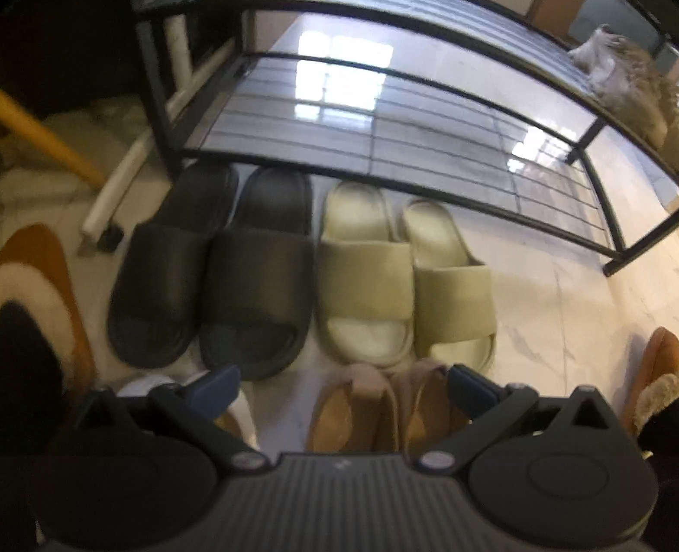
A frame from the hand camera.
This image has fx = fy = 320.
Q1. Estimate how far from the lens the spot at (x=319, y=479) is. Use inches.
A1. ~2.0 inches

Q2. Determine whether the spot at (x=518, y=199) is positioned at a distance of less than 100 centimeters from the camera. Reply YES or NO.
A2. YES

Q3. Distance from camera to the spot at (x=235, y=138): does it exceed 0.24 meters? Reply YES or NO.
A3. YES

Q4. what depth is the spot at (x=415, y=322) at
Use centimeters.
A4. ~33.4 centimeters

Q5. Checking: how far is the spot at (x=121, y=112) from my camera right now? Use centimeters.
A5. ~46.4 centimeters

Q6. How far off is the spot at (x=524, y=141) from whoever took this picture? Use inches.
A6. ~22.3 inches

